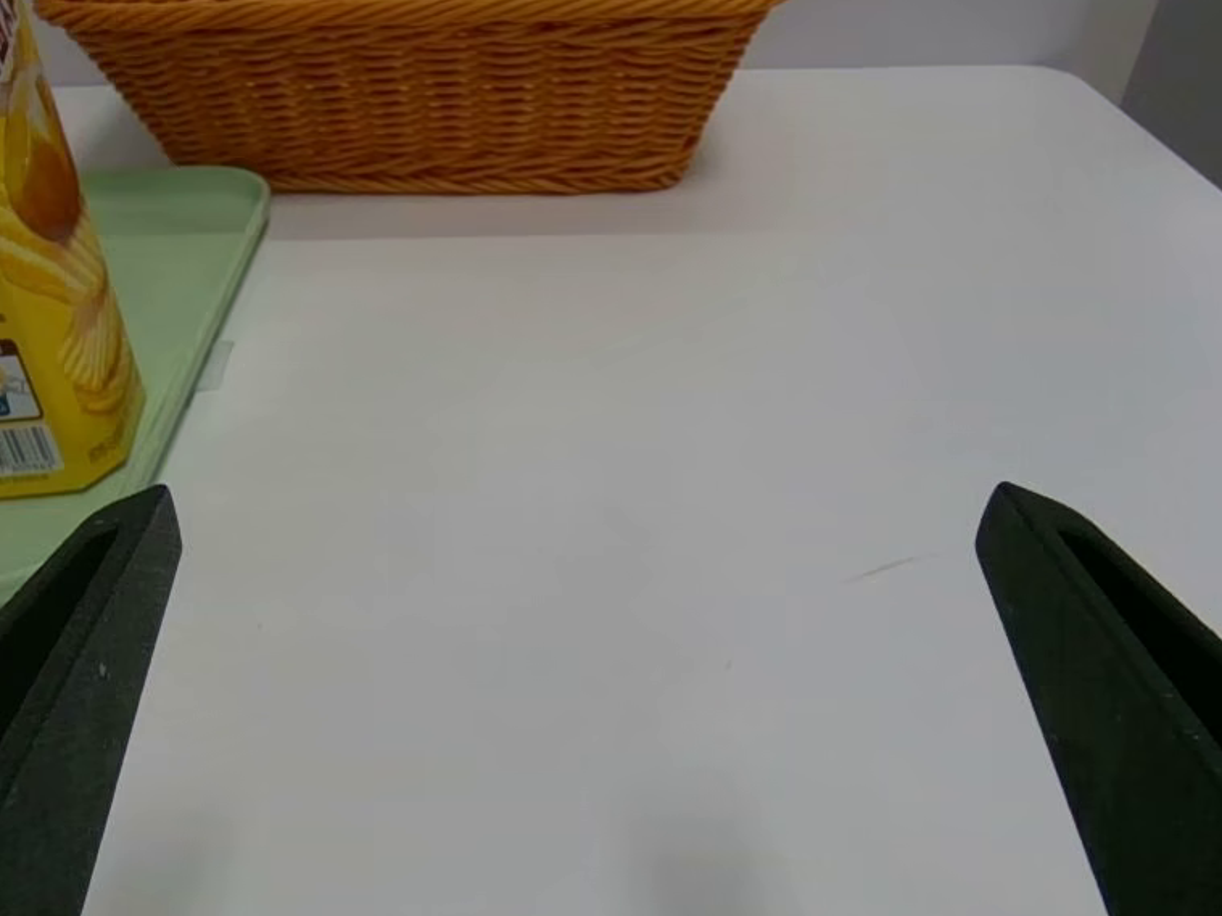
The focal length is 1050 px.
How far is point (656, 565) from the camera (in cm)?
27.1
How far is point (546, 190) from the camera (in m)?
0.449
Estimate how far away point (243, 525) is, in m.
0.289
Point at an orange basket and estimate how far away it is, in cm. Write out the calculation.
Position in the image: (343, 84)
Endpoints: (113, 85), (725, 85)
Apparent size = 725 - 113 = 612 px
Real size ≈ 24.4 cm
Distance = focal length · real size / apparent size = 1050 · 24.4 / 612 = 41.9 cm
